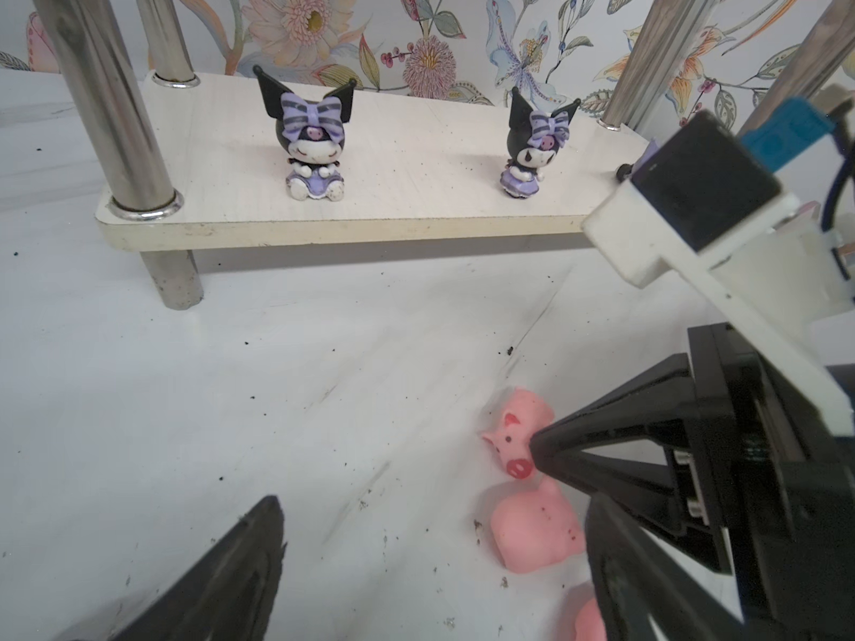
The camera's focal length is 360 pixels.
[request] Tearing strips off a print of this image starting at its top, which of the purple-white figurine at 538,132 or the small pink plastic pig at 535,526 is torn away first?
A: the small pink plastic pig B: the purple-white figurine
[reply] B
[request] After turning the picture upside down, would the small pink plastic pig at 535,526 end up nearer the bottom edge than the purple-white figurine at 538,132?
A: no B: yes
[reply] A
